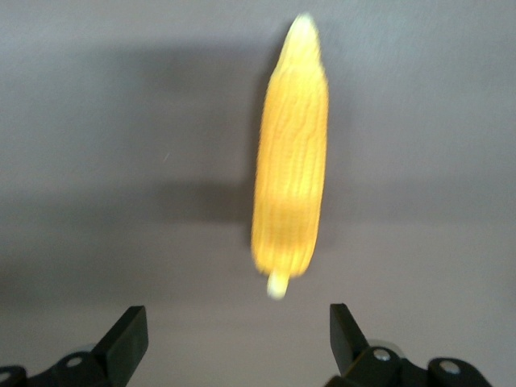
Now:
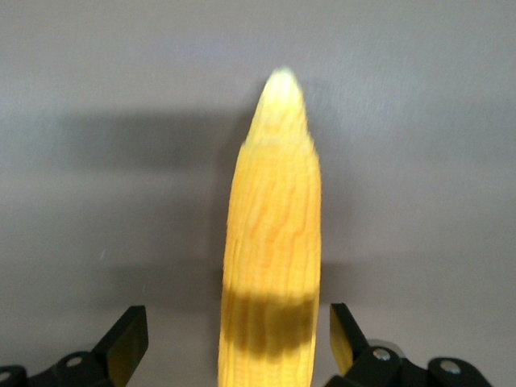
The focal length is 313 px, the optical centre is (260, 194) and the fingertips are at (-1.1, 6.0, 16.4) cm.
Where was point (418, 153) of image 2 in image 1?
[404, 80]
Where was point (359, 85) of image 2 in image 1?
[361, 25]
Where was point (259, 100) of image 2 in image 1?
[285, 38]
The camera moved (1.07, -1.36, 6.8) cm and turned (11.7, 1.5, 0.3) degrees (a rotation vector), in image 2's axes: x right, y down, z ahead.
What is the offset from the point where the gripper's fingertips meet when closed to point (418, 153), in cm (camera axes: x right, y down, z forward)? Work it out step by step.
Match in image 1: (404, 80)
Lens distortion: small
Corrected for the turn = (404, 80) rotated by (-11.7, -1.5, -0.3) degrees = (387, 148)
Parallax in x = 387 − 418 = -31 px
Pixels from centre = 387 − 260 = 127 px
Depth = (focal length × move right − pixels from centre × move ahead) ÷ parallax = (313 × 1.07 − 127 × 6.8) ÷ (-31) = (334.91 − 863.6) ÷ (-31) = -528.69 ÷ (-31) = 17.1 cm
Right of the camera ≈ 8.8 cm
Down from the camera ≈ -2.3 cm
Offset = (right, down, depth) − fingertips = (8.8, -2.3, 17.1) − (-1.1, 6.0, 16.4) = (9.9, -8.3, 0.7) cm
If I closed now, would that point be between the fingertips? no
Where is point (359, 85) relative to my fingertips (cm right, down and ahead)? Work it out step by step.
Match in image 1: (361, 25)
Lens distortion: small, but there's too little parallax to triangulate reliably
Estimated depth ≈ 15.8 cm
Right of the camera = (x − centre x) × depth ÷ focal length = (359 − 260) × 15.8 ÷ 313 = 5.0 cm
Down from the camera = (y − centre y) × depth ÷ focal length = (85 − 194) × 15.8 ÷ 313 = -5.5 cm
Offset = (right, down, depth) − fingertips = (5.0, -5.5, 15.8) − (-1.1, 6.0, 16.4) = (6.1, -11.5, -0.6) cm
If I closed now, would that point be between the fingertips? no
